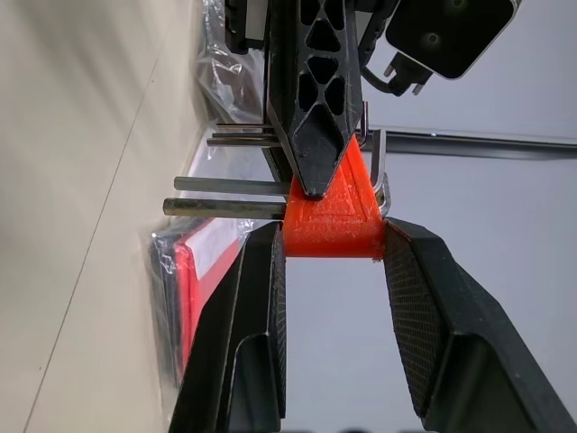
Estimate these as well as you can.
Of the spot at column 72, row 348 and the holder seen at column 330, row 217, the shallower in depth is the holder seen at column 330, row 217.
In camera coordinates, the spot at column 149, row 145 has a depth of 38.2 cm.
A string stretched from the spot at column 317, row 186 to the spot at column 67, row 239 would measure 23.9 cm.
Between the spot at column 408, row 382 and the spot at column 317, row 186, the one closer to the camera is the spot at column 408, row 382.
Of the spot at column 259, row 23 and the spot at column 340, row 189, the one in front from the camera's view is the spot at column 340, row 189.
The direct distance between the spot at column 149, row 145 and the holder seen at column 330, row 217 works out to 33.5 cm.
The range from the camera to the spot at column 67, row 239 is 26.4 cm.
